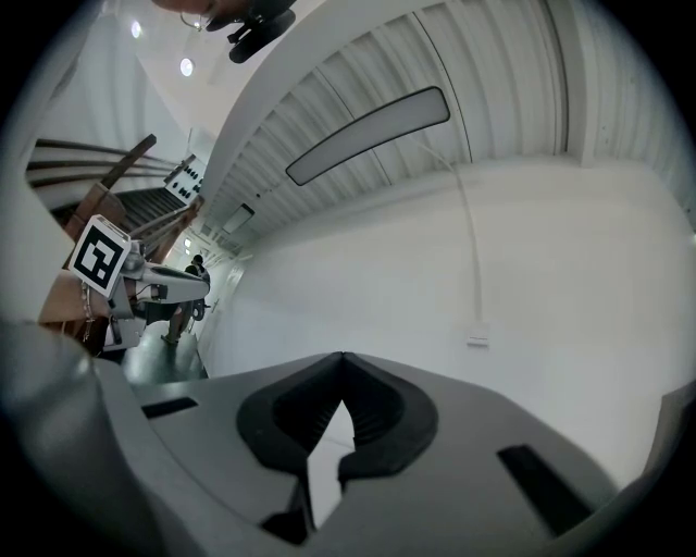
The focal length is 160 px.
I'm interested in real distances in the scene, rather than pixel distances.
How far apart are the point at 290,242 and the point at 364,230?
3.730ft

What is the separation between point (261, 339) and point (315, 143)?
72.58 inches

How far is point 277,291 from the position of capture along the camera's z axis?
5.216ft

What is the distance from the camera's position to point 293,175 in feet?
3.954

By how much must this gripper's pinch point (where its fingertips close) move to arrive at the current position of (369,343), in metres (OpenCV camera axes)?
(0.130, 0.302, 0.672)

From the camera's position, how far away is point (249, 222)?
2765 millimetres

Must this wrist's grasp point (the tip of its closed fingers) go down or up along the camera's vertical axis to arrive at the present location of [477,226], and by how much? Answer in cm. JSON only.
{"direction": "up", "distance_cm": 30.2}

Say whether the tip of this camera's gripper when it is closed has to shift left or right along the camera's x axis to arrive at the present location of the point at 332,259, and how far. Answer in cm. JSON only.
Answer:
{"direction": "left", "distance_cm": 9.4}

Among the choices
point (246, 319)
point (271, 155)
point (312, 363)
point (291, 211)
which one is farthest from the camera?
point (291, 211)

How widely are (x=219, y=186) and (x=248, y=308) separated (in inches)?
74.15

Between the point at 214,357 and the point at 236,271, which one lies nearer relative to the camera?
the point at 214,357

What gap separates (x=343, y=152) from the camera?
3.058 ft

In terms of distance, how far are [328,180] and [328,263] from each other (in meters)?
0.939

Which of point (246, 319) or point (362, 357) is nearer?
point (362, 357)

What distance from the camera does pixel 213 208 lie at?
2617 millimetres

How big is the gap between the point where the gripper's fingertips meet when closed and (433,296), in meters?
0.747

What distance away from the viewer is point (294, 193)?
1876 mm

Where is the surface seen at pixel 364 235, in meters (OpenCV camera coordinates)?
(0.157, -0.288, 1.245)

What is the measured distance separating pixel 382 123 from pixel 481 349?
1180mm

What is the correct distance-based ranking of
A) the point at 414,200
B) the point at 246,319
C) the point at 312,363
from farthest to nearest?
the point at 246,319 → the point at 414,200 → the point at 312,363

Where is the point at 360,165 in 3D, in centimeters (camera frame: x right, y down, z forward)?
(14.6, -97.9, 134.4)

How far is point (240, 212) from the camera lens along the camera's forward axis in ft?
6.411

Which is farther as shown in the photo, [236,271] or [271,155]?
[236,271]

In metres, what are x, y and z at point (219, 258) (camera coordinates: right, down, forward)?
(-3.692, -0.417, 4.126)

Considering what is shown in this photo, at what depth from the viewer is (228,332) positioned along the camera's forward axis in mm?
1860

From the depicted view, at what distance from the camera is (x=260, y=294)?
5.901 feet

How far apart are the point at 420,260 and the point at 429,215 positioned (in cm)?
35.2
